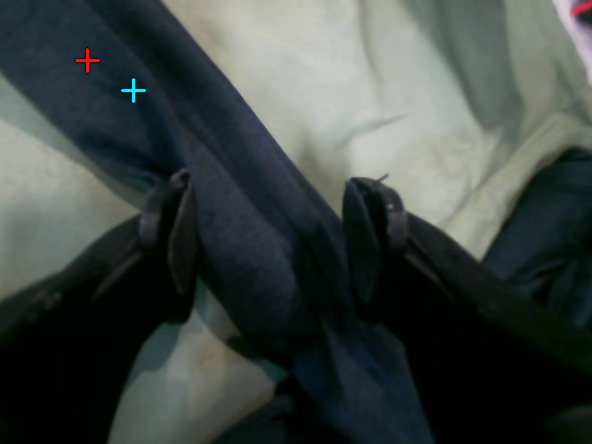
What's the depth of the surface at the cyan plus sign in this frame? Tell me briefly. That's 0.10 m.
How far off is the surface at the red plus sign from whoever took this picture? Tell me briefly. Its depth is about 0.10 m.
